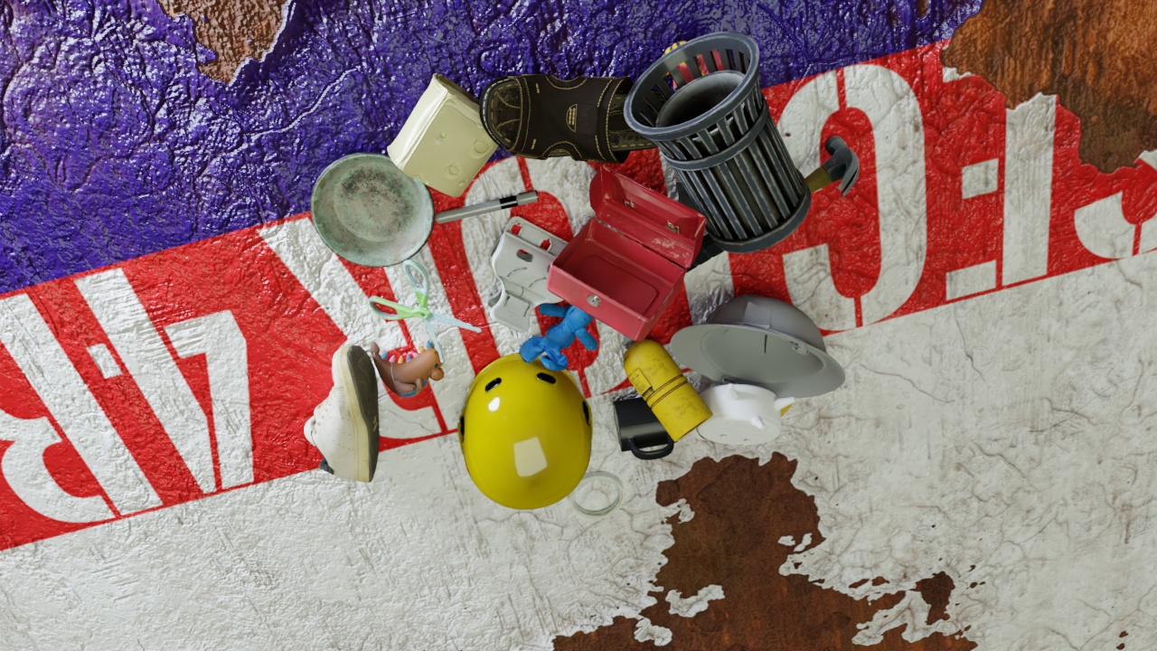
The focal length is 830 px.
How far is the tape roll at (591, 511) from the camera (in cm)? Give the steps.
Opposite edges: (569, 496), (622, 496)
True size across the view ≈ 9.0 cm
Size in the image = 622 - 569 = 53 px
Depth = focal length * true size / size in the image = 830 * 9.0 / 53 = 140.9 cm
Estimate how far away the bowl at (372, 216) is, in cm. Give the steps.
Opposite edges: (310, 211), (434, 212)
True size across the view ≈ 16.3 cm
Size in the image = sqrt((434 - 310)^2 + (212 - 211)^2) = 124 px
Depth = focal length * true size / size in the image = 830 * 16.3 / 124 = 109.1 cm
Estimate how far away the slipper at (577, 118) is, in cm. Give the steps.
Opposite edges: (489, 135), (648, 140)
True size across the view ≈ 19.5 cm
Size in the image = sqrt((648 - 489)^2 + (140 - 135)^2) = 159 px
Depth = focal length * true size / size in the image = 830 * 19.5 / 159 = 101.8 cm
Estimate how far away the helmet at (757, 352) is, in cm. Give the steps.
Opposite edges: (672, 335), (844, 378)
True size across the view ≈ 25.7 cm
Size in the image = sqrt((844 - 672)^2 + (378 - 335)^2) = 177 px
Depth = focal length * true size / size in the image = 830 * 25.7 / 177 = 120.5 cm
